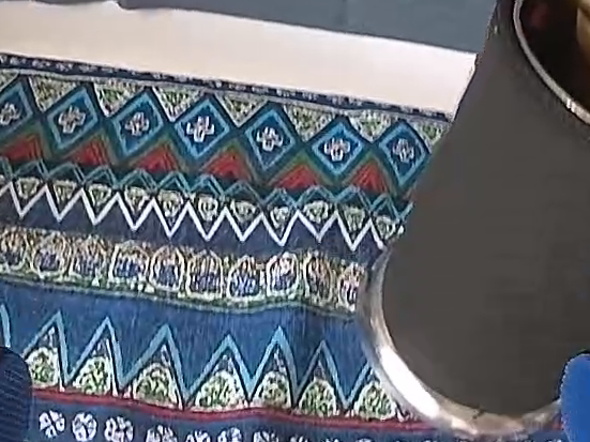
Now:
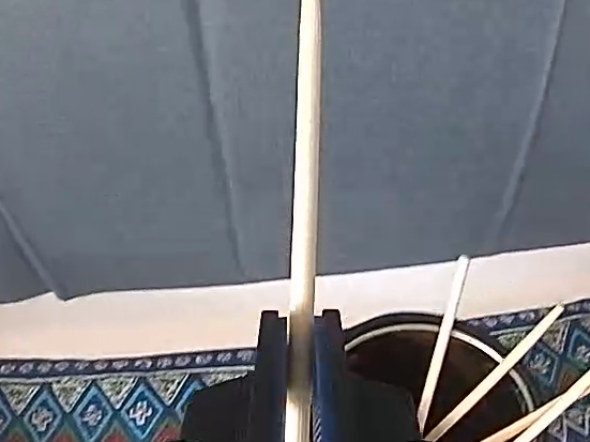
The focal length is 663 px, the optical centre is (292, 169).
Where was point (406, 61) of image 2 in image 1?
out of view
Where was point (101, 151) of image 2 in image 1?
out of view
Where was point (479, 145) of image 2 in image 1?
out of view
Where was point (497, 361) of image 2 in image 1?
out of view
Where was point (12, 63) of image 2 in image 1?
out of view
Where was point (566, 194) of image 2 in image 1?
out of view
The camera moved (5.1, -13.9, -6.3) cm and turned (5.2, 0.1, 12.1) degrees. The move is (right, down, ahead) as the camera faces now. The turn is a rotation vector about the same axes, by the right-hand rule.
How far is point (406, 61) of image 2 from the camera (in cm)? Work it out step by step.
In image 1: out of view, so can't triangulate
Depth by eye ~ 36.4 cm
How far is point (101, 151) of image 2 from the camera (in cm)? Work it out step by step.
In image 1: out of view, so can't triangulate
Depth by eye ~ 38.5 cm
